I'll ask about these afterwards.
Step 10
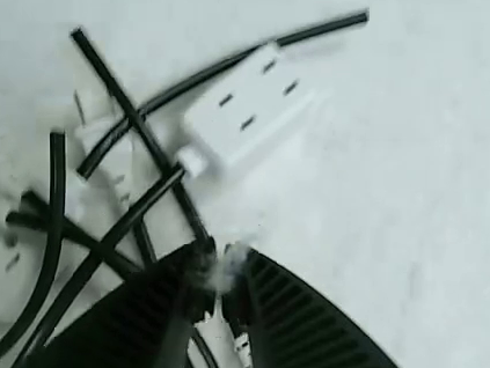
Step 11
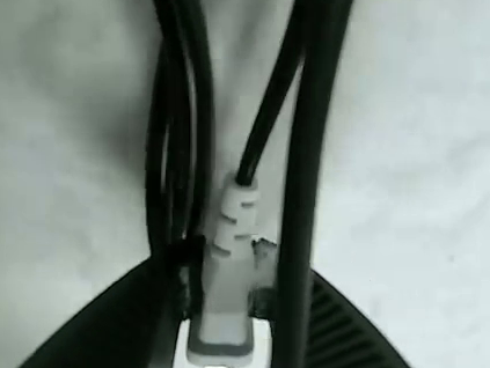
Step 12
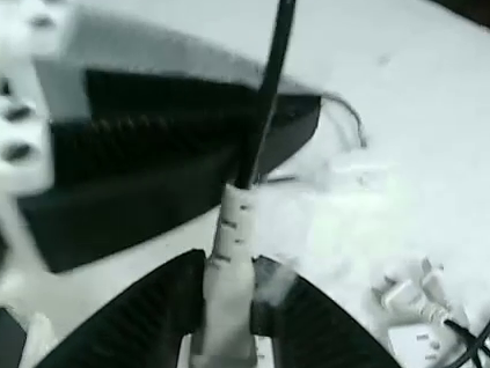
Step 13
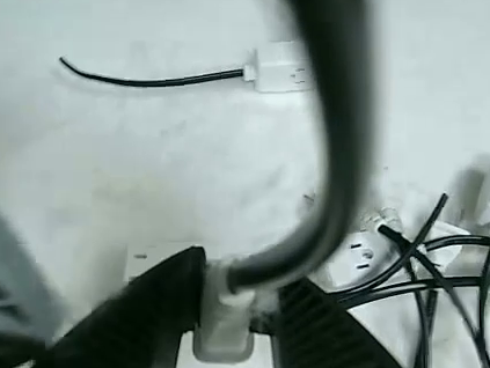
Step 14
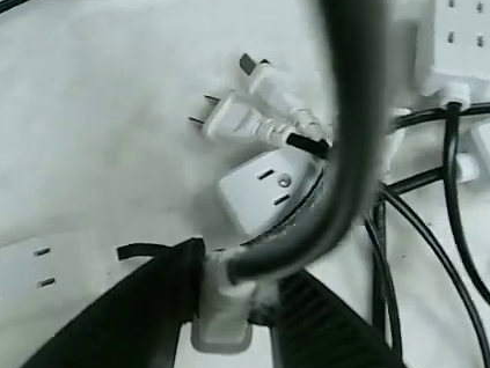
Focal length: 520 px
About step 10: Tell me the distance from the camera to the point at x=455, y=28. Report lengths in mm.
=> approximately 228 mm
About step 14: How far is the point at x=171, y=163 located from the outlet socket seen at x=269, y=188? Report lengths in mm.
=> approximately 53 mm
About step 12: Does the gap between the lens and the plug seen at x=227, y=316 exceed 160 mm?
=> no
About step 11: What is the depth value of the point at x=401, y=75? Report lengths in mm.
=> approximately 104 mm
